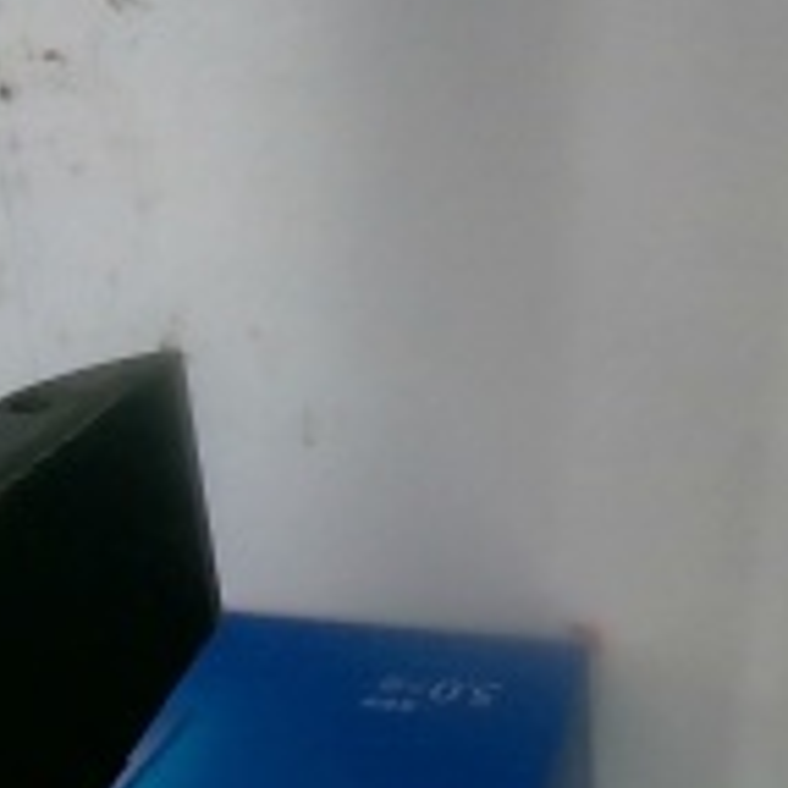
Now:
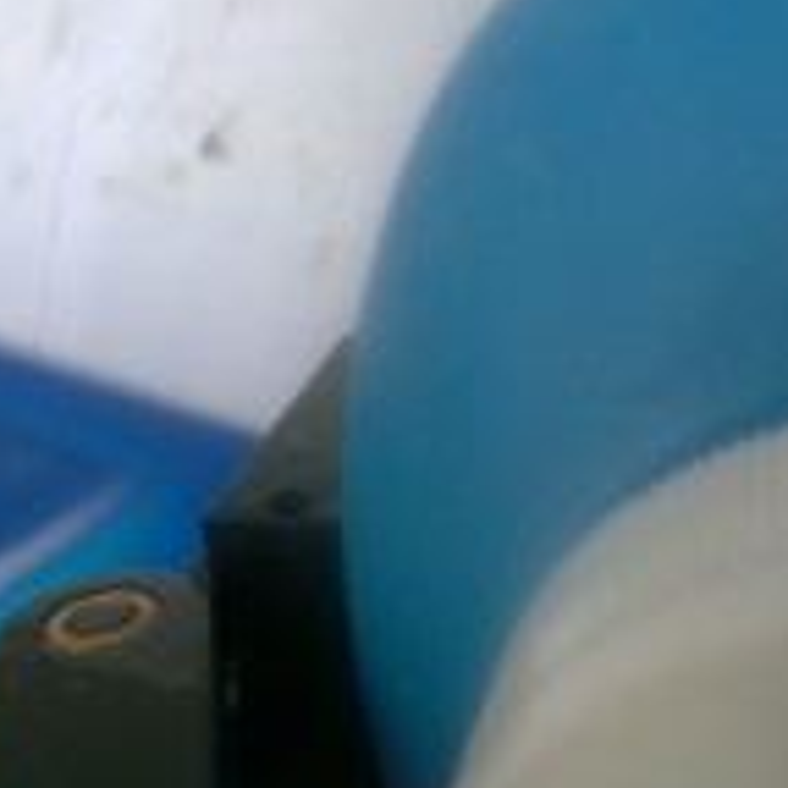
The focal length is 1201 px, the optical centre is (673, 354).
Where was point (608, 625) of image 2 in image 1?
out of view
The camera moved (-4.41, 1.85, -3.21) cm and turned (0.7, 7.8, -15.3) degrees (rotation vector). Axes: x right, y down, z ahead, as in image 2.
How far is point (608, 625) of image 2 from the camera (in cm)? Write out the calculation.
In image 1: out of view, so can't triangulate
Depth by eye ≈ 6.3 cm
